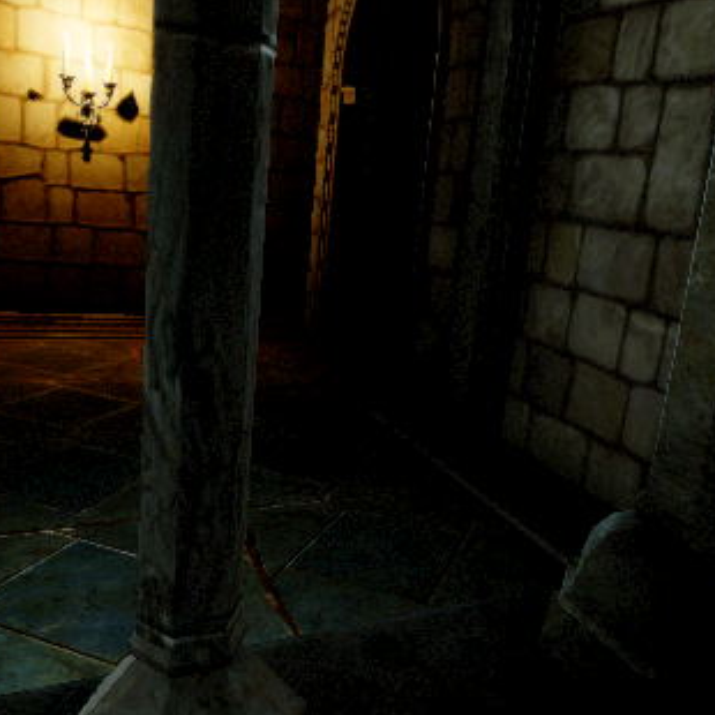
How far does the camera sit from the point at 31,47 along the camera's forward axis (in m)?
6.67

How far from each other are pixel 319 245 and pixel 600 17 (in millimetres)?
4192

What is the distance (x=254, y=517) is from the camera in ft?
12.6

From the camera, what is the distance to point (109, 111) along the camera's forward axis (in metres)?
7.00

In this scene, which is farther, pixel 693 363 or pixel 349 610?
pixel 349 610

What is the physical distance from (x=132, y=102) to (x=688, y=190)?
538 centimetres

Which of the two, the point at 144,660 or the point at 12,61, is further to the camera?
the point at 12,61

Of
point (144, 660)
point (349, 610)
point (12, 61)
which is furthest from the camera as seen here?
point (12, 61)

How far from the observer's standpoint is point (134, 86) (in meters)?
7.02

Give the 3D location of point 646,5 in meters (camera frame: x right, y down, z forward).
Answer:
(1.45, -1.74, 3.51)

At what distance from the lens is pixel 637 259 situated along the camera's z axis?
3579 millimetres

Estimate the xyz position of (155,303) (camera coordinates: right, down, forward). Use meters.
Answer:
(-0.24, -0.07, 0.93)

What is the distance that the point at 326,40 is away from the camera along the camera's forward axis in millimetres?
7498

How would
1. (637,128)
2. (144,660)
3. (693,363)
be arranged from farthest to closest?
(637,128), (693,363), (144,660)

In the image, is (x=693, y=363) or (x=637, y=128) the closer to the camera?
(x=693, y=363)

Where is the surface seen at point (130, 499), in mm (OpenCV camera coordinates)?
(-1133, 730, 3973)

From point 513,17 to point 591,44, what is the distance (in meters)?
0.56

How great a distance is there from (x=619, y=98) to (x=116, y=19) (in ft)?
16.1

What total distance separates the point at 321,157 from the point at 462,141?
9.31 ft

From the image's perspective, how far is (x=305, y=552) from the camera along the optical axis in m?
3.53

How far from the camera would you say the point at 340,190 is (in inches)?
291

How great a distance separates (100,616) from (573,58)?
3.61 metres

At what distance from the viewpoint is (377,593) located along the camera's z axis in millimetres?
3208
